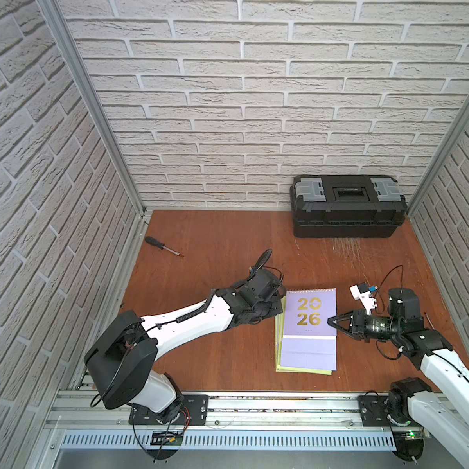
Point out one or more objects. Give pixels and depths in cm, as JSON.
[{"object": "black handled screwdriver", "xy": [150, 239], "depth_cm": 111.0}, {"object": "black plastic toolbox", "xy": [323, 206], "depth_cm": 101.5}]
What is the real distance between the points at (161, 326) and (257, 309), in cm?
26.2
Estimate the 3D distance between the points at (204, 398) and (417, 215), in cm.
110.2
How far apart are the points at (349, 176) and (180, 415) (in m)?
0.994
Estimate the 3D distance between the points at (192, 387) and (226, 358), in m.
0.120
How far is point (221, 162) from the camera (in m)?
1.098
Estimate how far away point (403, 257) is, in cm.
108.3
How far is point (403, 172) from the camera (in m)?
1.140
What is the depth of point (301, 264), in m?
1.066
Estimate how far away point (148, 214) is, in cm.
123.8
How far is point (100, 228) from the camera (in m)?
0.967
